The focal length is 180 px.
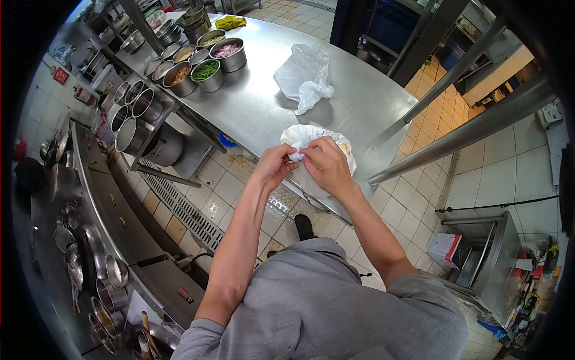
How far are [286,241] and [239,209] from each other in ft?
3.467

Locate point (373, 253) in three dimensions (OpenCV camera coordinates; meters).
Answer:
(0.174, 0.137, 0.355)

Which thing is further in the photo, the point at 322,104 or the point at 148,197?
the point at 148,197

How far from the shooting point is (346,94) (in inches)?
22.87

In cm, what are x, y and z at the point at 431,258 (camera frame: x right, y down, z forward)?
(127.0, 62.8, 125.0)

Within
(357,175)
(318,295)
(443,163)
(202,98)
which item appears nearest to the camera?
(318,295)

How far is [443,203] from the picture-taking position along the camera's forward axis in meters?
1.240

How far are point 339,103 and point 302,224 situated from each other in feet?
3.132

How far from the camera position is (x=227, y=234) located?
0.335 meters

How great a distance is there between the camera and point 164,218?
1.343 metres

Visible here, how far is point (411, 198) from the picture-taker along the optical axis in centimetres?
134.8

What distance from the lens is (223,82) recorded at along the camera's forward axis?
23.96 inches

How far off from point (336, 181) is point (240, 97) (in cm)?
48.4

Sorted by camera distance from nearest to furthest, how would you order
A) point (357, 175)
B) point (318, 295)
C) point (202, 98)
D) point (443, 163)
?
point (318, 295) < point (357, 175) < point (202, 98) < point (443, 163)

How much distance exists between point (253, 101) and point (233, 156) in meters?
0.924

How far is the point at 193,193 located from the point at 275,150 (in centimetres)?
133.6

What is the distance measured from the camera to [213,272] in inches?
12.20

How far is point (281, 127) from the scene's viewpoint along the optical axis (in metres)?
0.562

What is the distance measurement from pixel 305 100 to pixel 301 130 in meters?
0.123

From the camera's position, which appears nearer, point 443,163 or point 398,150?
point 398,150

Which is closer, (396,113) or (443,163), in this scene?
(396,113)

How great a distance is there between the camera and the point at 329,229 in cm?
134.7

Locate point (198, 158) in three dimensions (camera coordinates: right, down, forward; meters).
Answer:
(-0.724, -0.237, 1.264)
